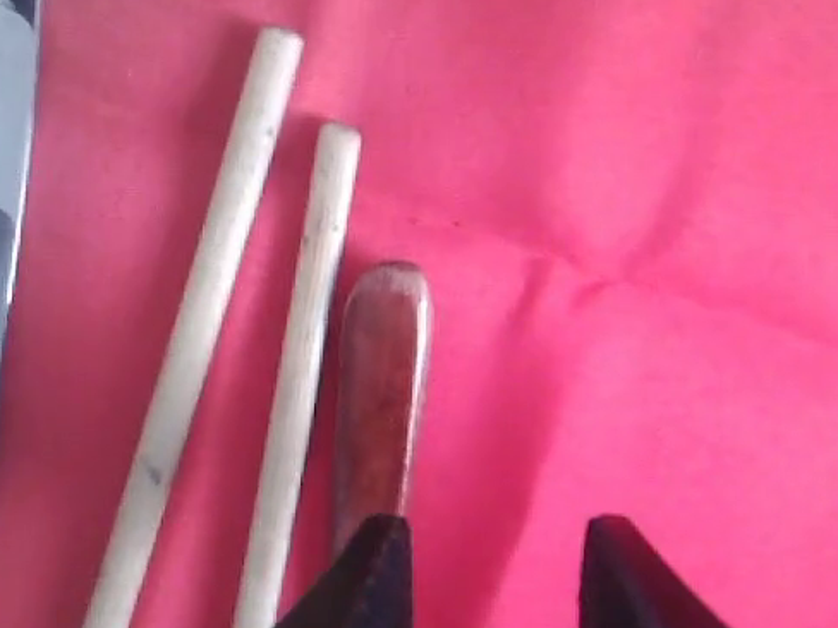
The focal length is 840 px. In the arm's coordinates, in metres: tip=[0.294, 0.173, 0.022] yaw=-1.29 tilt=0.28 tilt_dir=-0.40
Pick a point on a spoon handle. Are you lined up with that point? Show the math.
Spoon handle: pixel (380, 393)
Going straight down, the gripper lands at: (464, 502)
Offset right in the picture ≈ -0.015 m
Offset up in the picture ≈ 0.021 m
Picture right, in the arm's axes = (cos(yaw), sin(yaw)) = (cos(-1.29), sin(-1.29)) = (0.277, -0.961)
Picture up, in the arm's axes = (-sin(yaw), cos(yaw)) = (0.961, 0.277)
Move = offset right * picture right + offset up * picture up = -0.015 * (0.277, -0.961) + 0.021 * (0.961, 0.277) = (0.016, 0.020) m
Goal = tip + move = (0.294, 0.173) + (0.016, 0.020) = (0.310, 0.193) m
Distance to move = sqrt(0.016^2 + 0.020^2) = 0.026 m
Lined up (within 0.02 m)? 0.026 >= 0.02, so no
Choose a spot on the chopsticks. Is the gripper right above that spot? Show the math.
Chopsticks: pixel (299, 359)
Going straight down, the gripper lands at: (464, 502)
Offset right in the picture ≈ -0.029 m
Offset up in the picture ≈ 0.027 m
Picture right, in the arm's axes = (cos(yaw), sin(yaw)) = (cos(-1.29), sin(-1.29)) = (0.277, -0.961)
Picture up, in the arm's axes = (-sin(yaw), cos(yaw)) = (0.961, 0.277)
Move = offset right * picture right + offset up * picture up = -0.029 * (0.277, -0.961) + 0.027 * (0.961, 0.277) = (0.018, 0.035) m
Goal = tip + move = (0.294, 0.173) + (0.018, 0.035) = (0.312, 0.208) m
Distance to move = sqrt(0.018^2 + 0.035^2) = 0.039 m
Lined up (within 0.02 m)? 0.039 >= 0.02, so no
